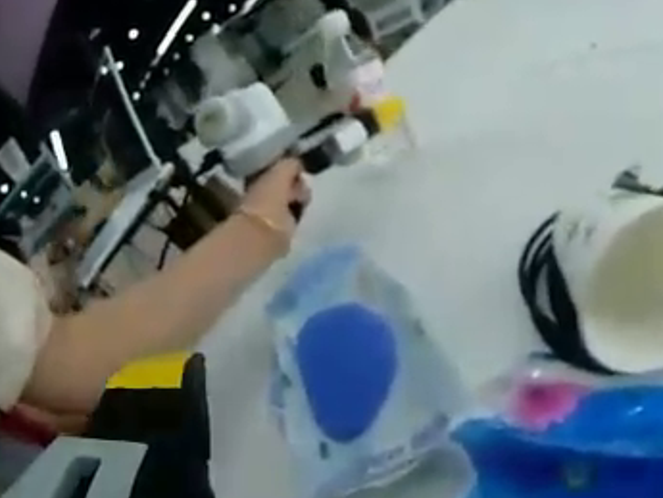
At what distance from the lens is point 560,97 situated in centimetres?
32.3

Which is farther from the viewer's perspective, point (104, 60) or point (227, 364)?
point (104, 60)

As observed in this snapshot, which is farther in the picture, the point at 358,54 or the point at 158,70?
the point at 158,70

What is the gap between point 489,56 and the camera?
19.67 inches

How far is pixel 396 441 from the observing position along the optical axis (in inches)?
7.97

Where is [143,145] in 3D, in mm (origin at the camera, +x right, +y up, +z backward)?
(-347, 165, -662)

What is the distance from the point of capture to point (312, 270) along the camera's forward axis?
1.151 feet

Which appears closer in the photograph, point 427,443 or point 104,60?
point 427,443

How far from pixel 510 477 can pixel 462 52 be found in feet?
2.036

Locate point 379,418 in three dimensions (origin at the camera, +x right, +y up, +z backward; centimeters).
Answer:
(2.3, -10.0, -22.6)

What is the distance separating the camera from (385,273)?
29.6 centimetres

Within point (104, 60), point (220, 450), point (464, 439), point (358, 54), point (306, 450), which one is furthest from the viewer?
point (104, 60)

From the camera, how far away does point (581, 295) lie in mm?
129

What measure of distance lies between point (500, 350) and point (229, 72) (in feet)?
17.131

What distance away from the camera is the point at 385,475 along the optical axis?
18.0cm

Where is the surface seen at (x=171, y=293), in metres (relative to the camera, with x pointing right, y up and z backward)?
(-0.129, -0.039, -0.311)

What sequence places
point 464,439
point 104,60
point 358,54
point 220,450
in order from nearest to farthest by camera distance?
point 464,439
point 220,450
point 358,54
point 104,60

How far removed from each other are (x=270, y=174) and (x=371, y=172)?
0.168 metres

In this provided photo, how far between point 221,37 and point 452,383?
206.03 inches

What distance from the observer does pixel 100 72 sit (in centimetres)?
64.6

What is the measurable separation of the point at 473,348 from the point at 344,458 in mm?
101

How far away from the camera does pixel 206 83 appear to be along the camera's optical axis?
473.5 centimetres

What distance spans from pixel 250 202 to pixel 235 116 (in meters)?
0.071
